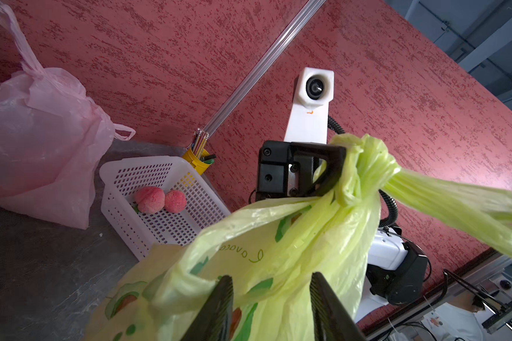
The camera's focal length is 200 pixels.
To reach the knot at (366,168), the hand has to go right.
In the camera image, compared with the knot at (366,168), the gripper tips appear lower.
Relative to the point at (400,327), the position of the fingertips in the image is higher.
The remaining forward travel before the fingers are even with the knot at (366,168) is 4.1 cm.
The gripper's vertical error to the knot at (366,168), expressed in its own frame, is 3.8 cm up.
